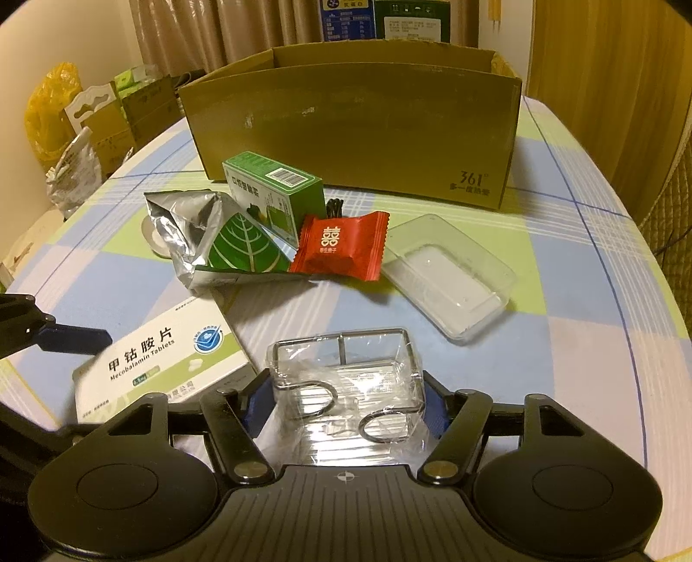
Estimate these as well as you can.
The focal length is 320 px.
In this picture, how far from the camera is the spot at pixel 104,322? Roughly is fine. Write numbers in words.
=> Two hundred eighteen millimetres
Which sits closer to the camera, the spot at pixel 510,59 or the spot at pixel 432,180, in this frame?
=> The spot at pixel 432,180
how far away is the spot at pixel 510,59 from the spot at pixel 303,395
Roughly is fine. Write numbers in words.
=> Nine hundred thirty-two millimetres
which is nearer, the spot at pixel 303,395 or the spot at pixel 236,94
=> The spot at pixel 303,395
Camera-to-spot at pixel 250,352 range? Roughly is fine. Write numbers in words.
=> One hundred ninety-five millimetres
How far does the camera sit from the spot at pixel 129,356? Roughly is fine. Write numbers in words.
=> One hundred sixty-six millimetres
